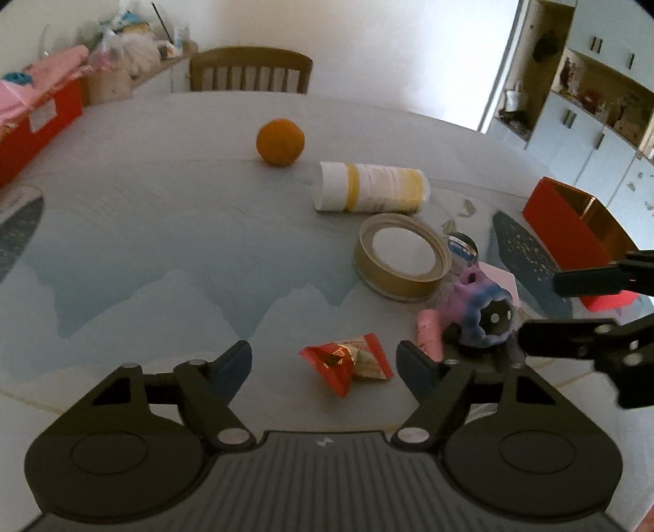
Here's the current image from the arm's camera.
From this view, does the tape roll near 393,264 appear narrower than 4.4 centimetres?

No.

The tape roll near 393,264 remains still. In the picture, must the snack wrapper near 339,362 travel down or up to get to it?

up

